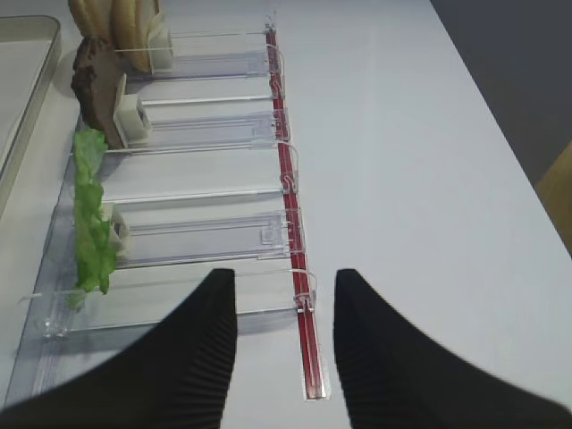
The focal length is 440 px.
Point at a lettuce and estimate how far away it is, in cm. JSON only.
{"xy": [96, 254], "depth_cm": 25.4}
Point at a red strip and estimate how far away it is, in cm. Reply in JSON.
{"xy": [307, 323], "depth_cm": 29.7}
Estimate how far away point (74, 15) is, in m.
0.381
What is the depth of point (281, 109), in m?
0.427
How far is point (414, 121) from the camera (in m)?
0.419
